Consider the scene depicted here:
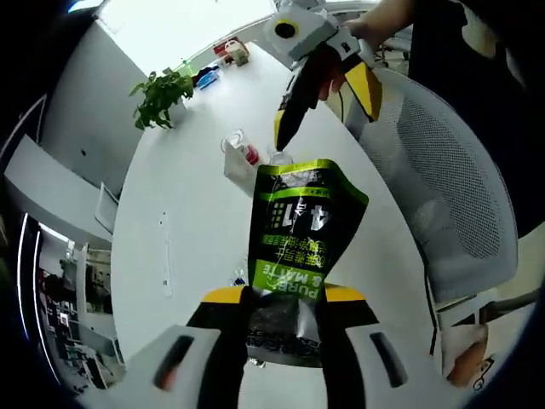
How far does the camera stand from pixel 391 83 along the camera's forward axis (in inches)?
8.83

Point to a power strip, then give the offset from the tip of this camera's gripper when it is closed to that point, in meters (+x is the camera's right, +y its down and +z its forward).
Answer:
[167,256], offset (-0.315, 0.103, 0.316)

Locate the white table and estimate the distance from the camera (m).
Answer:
(186, 213), 0.471 m

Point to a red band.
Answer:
(247, 154)

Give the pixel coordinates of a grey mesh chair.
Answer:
(443, 187)

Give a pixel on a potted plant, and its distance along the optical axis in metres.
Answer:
[160,94], 0.608 metres

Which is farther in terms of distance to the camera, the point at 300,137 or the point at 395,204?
the point at 300,137

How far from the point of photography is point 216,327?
0.201ft

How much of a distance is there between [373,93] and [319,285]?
0.135 m

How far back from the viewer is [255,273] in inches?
4.23

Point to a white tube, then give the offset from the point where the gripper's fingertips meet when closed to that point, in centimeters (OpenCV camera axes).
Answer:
[232, 162], offset (-4.9, -10.1, 8.5)

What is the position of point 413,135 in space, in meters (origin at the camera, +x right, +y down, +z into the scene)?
(0.253, -0.126, 0.241)

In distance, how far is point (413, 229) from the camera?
0.264 m

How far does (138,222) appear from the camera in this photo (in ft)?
1.927

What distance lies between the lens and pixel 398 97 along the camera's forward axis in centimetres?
23.1

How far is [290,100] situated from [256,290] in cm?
19.6

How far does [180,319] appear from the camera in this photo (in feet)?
1.135

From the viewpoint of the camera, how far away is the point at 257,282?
10.5 cm

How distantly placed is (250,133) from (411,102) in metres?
0.429

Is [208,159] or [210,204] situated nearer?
[210,204]

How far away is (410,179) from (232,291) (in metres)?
0.355

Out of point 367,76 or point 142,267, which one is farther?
point 142,267

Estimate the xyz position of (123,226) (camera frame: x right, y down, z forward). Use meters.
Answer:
(-0.761, 0.111, 0.655)
